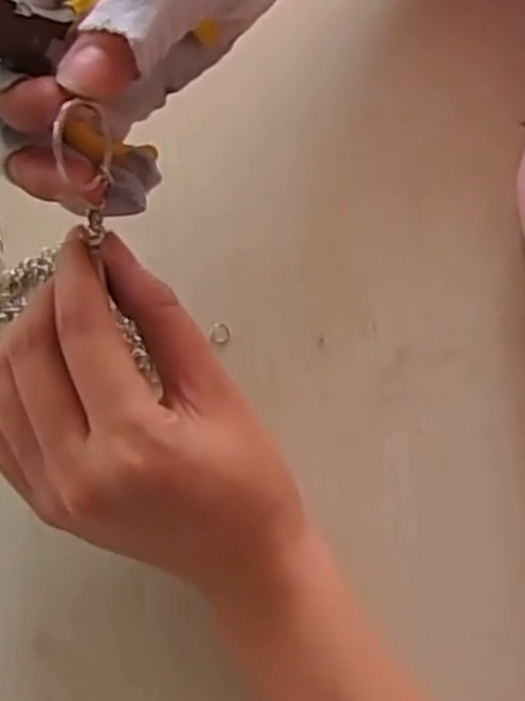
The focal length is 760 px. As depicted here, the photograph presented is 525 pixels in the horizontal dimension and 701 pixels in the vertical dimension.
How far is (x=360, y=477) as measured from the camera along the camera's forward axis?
0.300 meters

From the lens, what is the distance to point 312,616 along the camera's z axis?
24.5 centimetres

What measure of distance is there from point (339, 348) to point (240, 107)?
0.114 meters

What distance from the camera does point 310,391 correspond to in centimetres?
31.1

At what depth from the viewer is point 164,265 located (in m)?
0.311

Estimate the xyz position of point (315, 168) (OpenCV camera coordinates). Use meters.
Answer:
(0.023, -0.081, 0.337)

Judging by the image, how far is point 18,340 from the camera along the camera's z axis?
0.221m

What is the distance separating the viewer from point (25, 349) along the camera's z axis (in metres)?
0.220

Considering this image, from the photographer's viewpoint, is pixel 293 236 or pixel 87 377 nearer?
pixel 87 377

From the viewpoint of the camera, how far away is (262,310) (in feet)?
1.035

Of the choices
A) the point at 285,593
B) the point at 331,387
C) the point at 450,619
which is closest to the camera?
the point at 285,593

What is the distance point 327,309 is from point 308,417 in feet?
0.154

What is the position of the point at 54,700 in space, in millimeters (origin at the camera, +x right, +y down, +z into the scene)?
(-75, 125, 270)

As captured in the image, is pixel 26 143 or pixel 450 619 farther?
pixel 450 619

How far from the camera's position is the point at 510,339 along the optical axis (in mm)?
326

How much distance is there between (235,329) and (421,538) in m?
0.109

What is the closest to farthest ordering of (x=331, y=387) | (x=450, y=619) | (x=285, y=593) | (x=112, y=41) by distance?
(x=112, y=41)
(x=285, y=593)
(x=450, y=619)
(x=331, y=387)

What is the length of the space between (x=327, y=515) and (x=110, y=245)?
132 millimetres

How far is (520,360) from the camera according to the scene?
1.060 ft

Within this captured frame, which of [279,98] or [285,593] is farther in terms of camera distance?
[279,98]

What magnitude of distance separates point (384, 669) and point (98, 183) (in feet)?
0.583

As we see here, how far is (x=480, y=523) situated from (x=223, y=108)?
7.93 inches

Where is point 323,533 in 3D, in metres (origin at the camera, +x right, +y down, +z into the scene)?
(0.022, 0.068, 0.286)
